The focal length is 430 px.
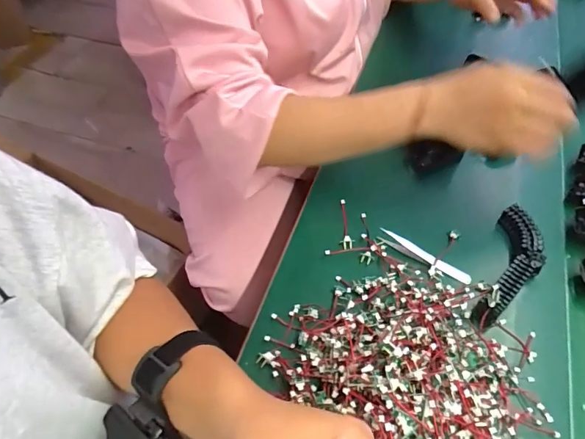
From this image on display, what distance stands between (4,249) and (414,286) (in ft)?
1.14

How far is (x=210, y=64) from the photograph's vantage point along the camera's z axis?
49.1 centimetres

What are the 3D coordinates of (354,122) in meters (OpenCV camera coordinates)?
(0.063, -0.098, 0.429)

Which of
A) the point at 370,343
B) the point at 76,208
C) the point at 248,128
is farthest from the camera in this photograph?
the point at 248,128

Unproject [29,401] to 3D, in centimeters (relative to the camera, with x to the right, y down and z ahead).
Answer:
(-14.7, 10.2, 24.5)

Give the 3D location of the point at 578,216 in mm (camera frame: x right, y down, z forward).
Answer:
(335, -3, 486)

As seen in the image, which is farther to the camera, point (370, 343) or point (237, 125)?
point (237, 125)

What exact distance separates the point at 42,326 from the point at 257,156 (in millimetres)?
294

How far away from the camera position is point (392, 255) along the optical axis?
0.46 meters

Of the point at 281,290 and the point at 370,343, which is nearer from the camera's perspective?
the point at 370,343

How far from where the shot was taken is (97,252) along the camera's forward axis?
31.3 centimetres

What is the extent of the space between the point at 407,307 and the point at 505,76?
232 mm

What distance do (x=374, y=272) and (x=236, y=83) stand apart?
0.852ft

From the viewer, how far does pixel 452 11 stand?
75.7 centimetres

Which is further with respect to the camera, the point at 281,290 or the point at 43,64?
the point at 43,64

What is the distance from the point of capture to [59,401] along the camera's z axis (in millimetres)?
271

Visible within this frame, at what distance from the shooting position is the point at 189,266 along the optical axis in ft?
2.29

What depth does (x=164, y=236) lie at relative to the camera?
101.0 centimetres

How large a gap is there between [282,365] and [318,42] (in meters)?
0.43

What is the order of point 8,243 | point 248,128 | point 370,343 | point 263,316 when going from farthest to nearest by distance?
point 248,128
point 263,316
point 370,343
point 8,243

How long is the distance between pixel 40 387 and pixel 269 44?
478 mm

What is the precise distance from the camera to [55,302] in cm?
28.2

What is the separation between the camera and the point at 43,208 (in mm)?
269
